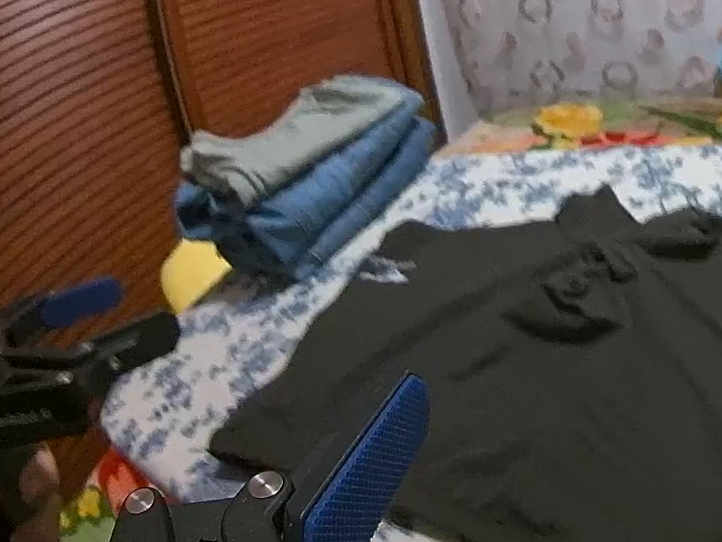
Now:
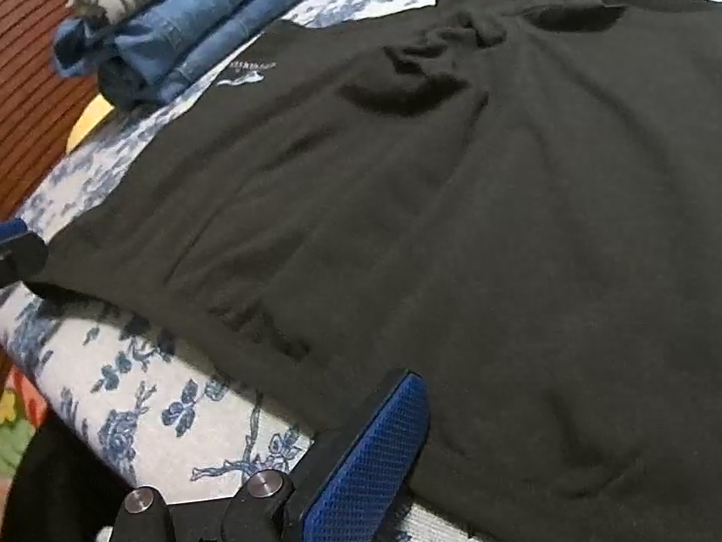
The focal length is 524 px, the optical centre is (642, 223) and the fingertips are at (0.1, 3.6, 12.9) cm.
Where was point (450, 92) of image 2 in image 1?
[605, 330]
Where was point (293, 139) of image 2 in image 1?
[475, 356]
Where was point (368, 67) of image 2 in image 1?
[528, 299]
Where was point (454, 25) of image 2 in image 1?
[589, 259]
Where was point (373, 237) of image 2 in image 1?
[582, 451]
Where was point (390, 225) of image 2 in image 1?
[592, 442]
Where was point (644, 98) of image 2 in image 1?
out of view
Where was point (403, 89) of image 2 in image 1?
[567, 325]
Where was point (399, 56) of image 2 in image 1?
[560, 297]
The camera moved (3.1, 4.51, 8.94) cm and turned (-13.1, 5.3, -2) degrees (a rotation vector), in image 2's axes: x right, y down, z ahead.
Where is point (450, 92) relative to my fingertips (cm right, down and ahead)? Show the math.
Same point in image 1: (605, 330)
Lens distortion: too large to triangulate
Depth by eye ≈ 20.1 cm
Right of the camera ≈ -7.9 cm
Down from the camera ≈ -5.4 cm
Offset = (right, down, depth) - fingertips = (-7.9, -5.4, 20.1) - (0.1, 3.6, 12.9) = (-8.0, -9.0, 7.2) cm
Between the fingers? no
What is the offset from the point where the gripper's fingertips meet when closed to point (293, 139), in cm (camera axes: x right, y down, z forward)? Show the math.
Same point in image 1: (475, 356)
Lens distortion: too large to triangulate
Depth by eye ≈ 19.5 cm
Right of the camera ≈ -15.7 cm
Down from the camera ≈ -3.8 cm
Offset = (right, down, depth) - fingertips = (-15.7, -3.8, 19.5) - (0.1, 3.6, 12.9) = (-15.8, -7.4, 6.6) cm
Between the fingers? no
